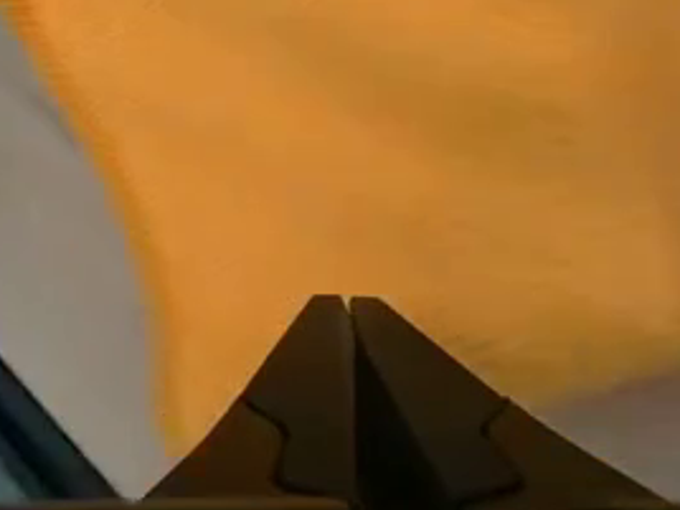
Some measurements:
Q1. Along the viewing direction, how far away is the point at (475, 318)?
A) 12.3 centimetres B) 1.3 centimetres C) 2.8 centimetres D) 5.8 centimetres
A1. A

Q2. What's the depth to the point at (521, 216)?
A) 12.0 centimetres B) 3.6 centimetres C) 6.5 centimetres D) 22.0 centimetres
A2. A

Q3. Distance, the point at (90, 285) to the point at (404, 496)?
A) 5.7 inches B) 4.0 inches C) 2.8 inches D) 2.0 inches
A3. B

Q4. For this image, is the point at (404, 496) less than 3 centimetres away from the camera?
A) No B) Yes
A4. A

